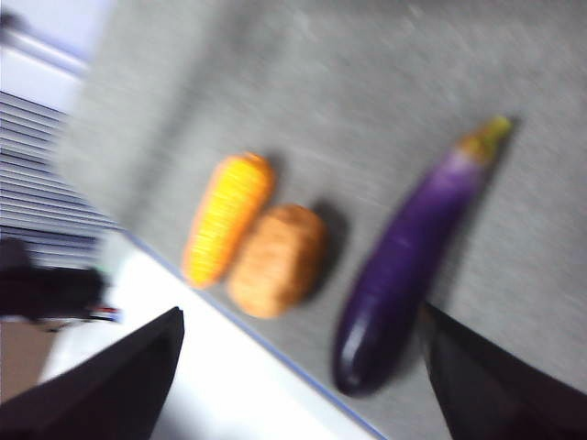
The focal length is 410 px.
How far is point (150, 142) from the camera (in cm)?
54.8
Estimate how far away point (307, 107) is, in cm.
38.0
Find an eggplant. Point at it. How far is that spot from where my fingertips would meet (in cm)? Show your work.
Where the fingertips would meet: pixel (304, 317), depth ≈ 12.3 cm
Eggplant: pixel (394, 281), depth ≈ 25.1 cm
Ahead = object depth - fingertip depth = 25.1 - 12.3 = 12.8 cm
Right of the fingertips ≈ 5.6 cm
Down from the fingertips ≈ 0.9 cm
Straight-line distance = √(ahead² + right² + down²) = √(12.8² + 5.6² + 0.9²) = 14.0 cm
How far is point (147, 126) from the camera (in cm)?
56.2
